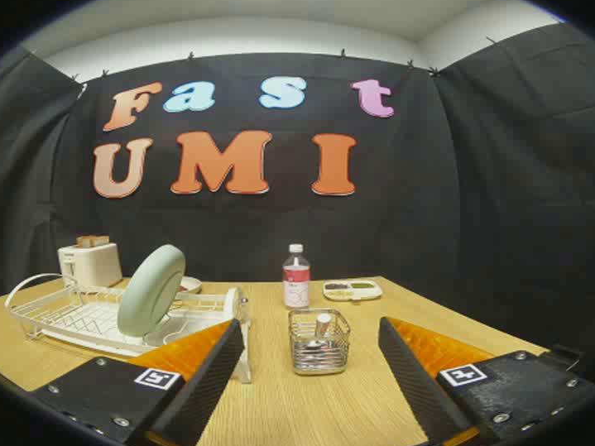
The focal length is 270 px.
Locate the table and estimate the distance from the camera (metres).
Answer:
(295, 418), 0.211 metres

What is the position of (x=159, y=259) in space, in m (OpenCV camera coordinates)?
(-0.177, 0.052, 0.312)

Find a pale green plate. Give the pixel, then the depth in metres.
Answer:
[151, 290], 0.289 metres

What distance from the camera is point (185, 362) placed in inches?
3.66

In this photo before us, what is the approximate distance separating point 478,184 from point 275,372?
99.9cm

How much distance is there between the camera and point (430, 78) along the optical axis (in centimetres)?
97.5

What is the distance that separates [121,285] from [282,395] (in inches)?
27.92

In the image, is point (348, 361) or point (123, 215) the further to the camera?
point (123, 215)

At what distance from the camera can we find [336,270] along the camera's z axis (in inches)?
36.96

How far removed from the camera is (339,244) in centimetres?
94.0

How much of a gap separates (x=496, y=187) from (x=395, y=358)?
0.99 metres

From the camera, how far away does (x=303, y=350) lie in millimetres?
306

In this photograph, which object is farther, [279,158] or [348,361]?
[279,158]

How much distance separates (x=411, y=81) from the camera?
96.8cm

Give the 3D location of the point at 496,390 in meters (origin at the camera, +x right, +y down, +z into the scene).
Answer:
(0.063, 0.060, 0.051)

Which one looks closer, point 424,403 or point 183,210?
point 424,403

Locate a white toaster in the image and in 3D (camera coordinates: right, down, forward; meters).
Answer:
[90,262], at (-0.569, 0.120, 0.577)

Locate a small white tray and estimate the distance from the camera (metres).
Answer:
(352,290), 0.704 metres

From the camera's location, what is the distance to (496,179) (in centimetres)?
78.4

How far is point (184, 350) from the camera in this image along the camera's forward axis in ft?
0.34

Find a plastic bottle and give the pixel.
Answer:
[295, 277]

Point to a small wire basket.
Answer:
[319, 342]

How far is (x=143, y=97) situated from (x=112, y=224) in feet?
2.02
